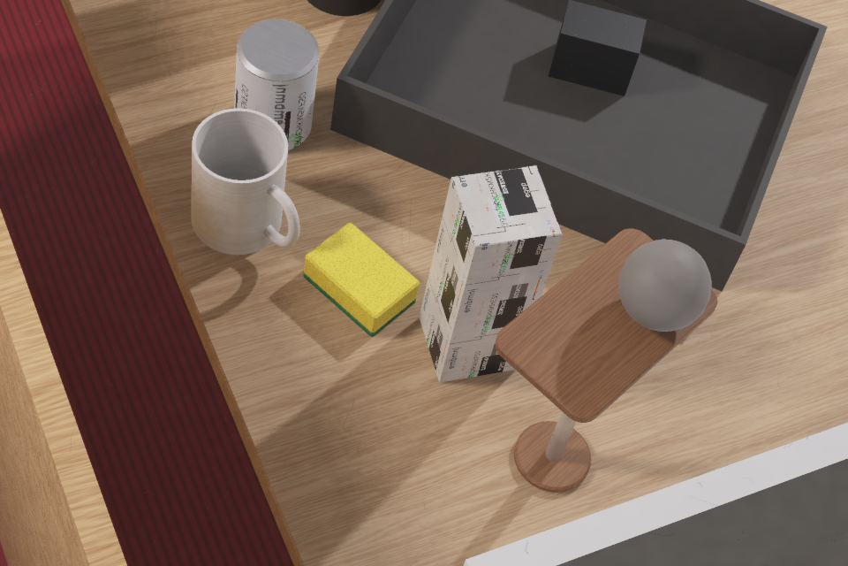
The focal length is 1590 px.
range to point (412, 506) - 4.3 feet.
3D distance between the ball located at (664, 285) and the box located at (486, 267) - 0.6 feet.
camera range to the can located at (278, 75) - 4.6 feet.
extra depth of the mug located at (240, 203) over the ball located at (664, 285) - 0.8 feet.
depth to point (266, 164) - 4.7 feet.
